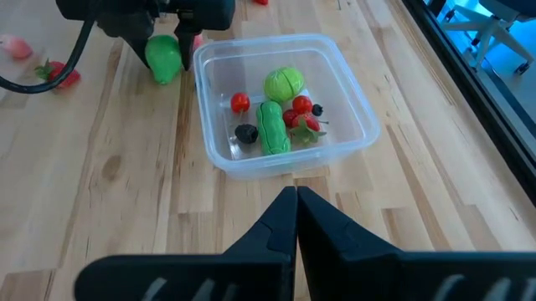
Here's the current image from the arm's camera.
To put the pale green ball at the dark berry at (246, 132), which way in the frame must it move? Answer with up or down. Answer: down
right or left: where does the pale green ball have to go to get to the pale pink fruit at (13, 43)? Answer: left
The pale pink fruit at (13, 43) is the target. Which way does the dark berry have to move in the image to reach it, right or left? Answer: left
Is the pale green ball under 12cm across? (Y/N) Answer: Y
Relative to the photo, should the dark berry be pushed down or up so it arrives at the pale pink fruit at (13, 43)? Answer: up
